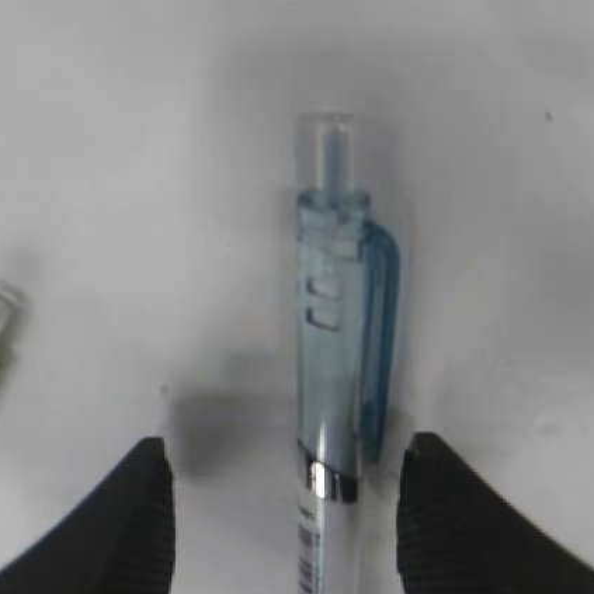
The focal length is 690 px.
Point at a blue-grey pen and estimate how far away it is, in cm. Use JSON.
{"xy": [347, 253], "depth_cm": 10.2}
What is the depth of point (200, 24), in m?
0.097
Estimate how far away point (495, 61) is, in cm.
9.8
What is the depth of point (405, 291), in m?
0.113
